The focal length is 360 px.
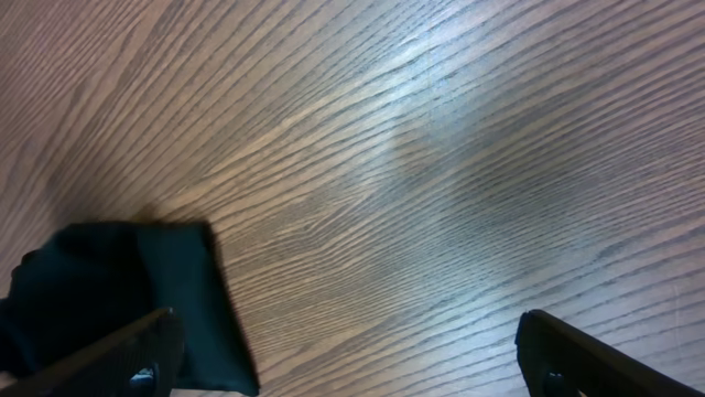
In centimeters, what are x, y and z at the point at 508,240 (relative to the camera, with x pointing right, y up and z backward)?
(10.1, -2.8, -22.7)

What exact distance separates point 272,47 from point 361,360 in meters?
0.245

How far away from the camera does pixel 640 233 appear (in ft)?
0.665

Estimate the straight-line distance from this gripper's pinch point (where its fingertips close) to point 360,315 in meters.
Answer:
0.191

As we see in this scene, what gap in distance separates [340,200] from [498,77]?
0.413ft

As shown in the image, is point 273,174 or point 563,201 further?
point 273,174

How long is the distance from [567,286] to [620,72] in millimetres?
127

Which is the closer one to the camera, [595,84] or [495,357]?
[595,84]

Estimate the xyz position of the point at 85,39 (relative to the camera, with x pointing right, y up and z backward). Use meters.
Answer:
(-0.211, 0.126, -0.282)

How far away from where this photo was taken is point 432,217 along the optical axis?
0.780ft

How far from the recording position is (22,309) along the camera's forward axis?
0.268 m

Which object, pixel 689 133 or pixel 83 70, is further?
pixel 83 70

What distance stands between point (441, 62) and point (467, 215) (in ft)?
0.315

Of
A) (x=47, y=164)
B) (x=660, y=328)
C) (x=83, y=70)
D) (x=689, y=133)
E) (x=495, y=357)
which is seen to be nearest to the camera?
(x=689, y=133)

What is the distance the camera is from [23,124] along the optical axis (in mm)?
331

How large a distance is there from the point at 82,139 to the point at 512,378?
40.2cm

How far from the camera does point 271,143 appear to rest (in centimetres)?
25.8

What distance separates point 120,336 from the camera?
7.3cm

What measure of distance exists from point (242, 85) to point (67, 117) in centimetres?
18.3

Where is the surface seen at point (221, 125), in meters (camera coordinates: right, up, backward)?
(-0.095, 0.054, -0.266)

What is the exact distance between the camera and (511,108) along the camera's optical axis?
20.5cm

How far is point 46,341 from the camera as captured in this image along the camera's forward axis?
0.852 feet

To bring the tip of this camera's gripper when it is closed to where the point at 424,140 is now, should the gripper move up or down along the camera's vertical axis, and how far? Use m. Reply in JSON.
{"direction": "up", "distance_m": 0.070}

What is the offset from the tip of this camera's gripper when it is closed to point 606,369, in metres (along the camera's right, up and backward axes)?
(0.047, 0.004, 0.031)

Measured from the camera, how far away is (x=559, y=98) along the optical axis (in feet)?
0.645

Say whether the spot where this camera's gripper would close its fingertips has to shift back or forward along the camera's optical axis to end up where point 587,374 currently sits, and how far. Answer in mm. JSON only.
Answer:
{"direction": "back", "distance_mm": 26}

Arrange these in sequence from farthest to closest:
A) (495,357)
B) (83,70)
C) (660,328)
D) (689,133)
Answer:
(83,70)
(495,357)
(660,328)
(689,133)
